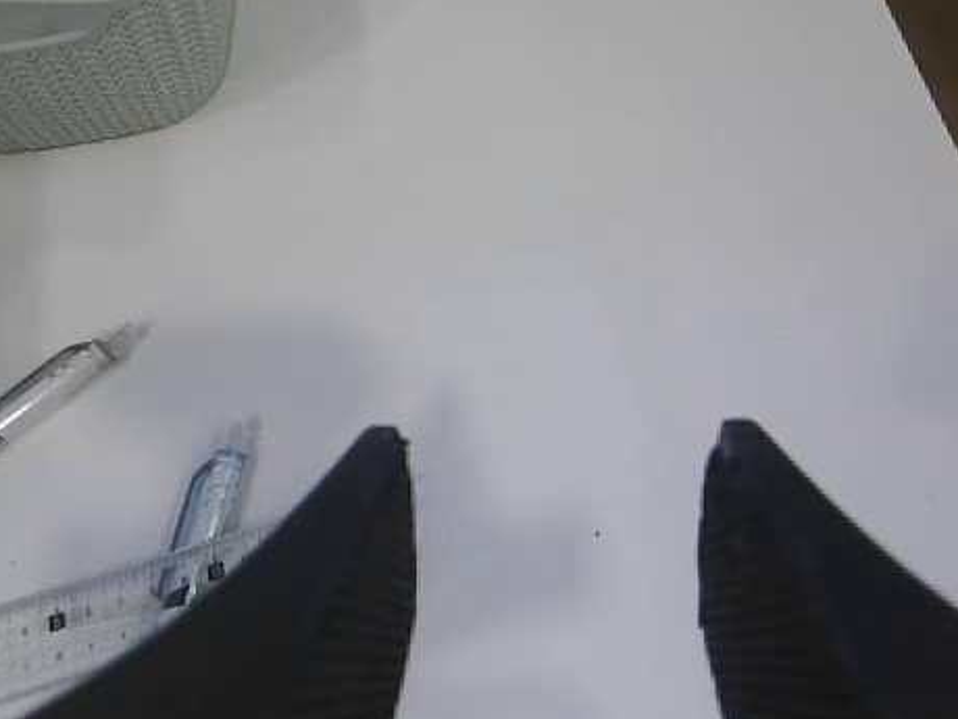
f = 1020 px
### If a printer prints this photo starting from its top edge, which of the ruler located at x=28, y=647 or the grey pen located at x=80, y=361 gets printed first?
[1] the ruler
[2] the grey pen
2

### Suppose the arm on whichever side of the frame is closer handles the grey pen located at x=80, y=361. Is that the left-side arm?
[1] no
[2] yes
2

